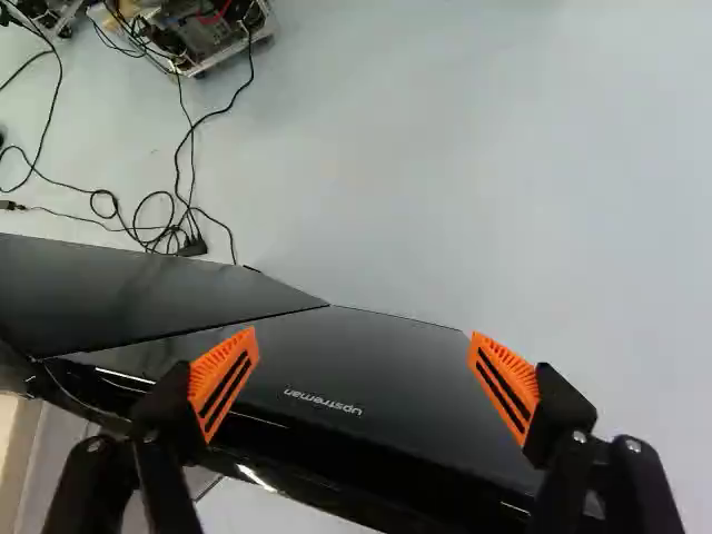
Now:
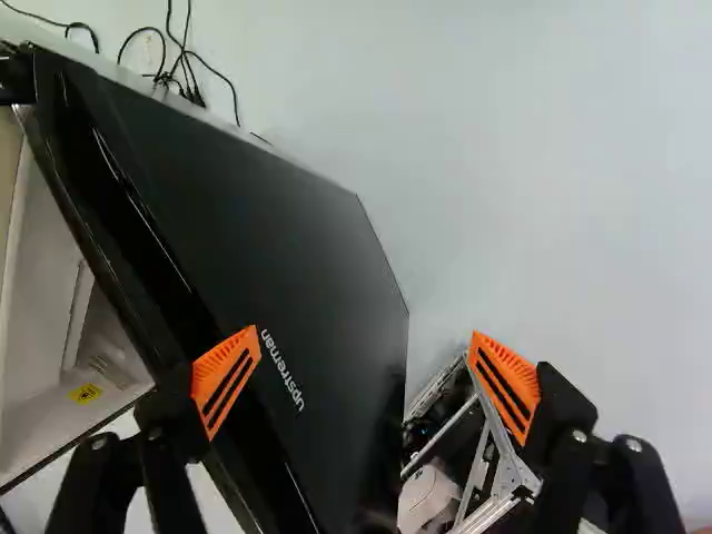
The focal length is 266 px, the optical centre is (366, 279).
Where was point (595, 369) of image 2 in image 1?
hidden
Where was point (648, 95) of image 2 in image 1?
[570, 197]
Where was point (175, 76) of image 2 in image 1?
[181, 226]
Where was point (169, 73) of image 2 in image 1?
[177, 225]
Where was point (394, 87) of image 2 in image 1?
[359, 218]
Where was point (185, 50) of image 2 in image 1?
[190, 207]
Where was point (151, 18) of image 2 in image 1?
[162, 182]
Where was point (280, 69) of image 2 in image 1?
[267, 214]
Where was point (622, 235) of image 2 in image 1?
[587, 316]
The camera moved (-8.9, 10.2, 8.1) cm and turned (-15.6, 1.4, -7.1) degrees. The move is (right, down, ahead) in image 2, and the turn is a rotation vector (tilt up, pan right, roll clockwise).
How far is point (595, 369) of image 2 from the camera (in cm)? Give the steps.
Same point in image 1: hidden, so can't triangulate
Depth by eye ~ 87.5 cm
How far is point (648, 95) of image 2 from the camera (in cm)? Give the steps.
Same point in image 1: (570, 197)
Lens distortion: too large to triangulate
Depth by eye ~ 69.7 cm
